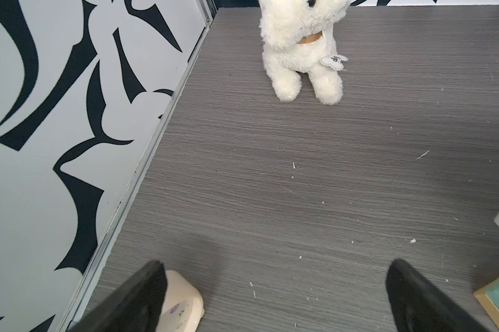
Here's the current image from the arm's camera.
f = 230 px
### how much do we shift the wrist sideways to center the fingers on the small cream gadget at (180, 316)
9.6 cm to the left

### How far must the end effector move forward until its tips are level with the small cream gadget at (180, 316)?
7.8 cm

### Does the robot need to move its hand up or down, as its camera sees things, to point at the small cream gadget at (180, 316)?
down

